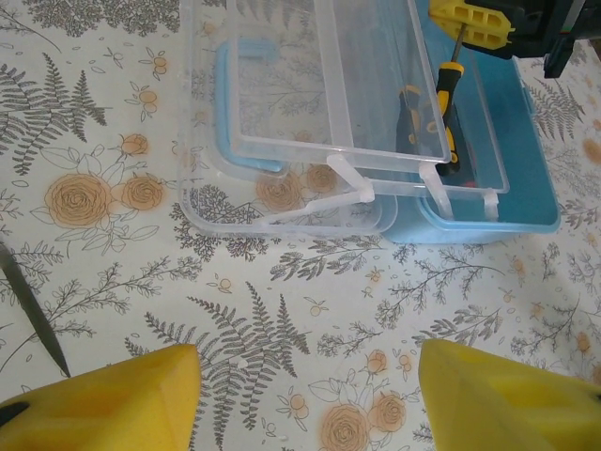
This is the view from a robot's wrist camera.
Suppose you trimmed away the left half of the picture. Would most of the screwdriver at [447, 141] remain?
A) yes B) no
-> A) yes
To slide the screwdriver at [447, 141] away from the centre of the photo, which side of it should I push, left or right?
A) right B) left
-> B) left
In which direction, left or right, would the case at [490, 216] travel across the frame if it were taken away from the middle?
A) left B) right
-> B) right
